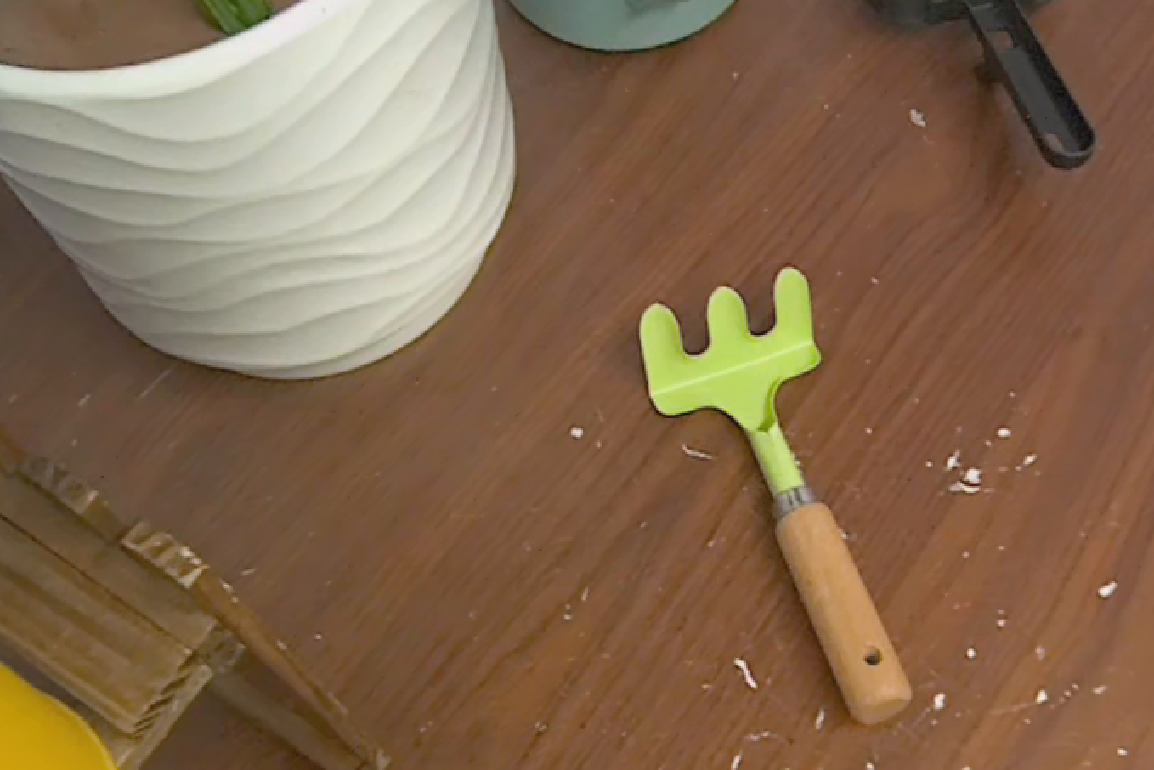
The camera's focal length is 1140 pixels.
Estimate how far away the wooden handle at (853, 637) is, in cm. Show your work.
Physical size: about 8.5 cm
Opposite edges: (795, 509), (890, 718)
Size in the image = sqrt((890 - 795)^2 + (718 - 509)^2) = 230 px
Depth = focal length * physical size / size in the image = 1140 * 8.5 / 230 = 42.1 cm
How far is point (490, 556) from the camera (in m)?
0.49
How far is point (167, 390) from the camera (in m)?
0.54
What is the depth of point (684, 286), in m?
0.55
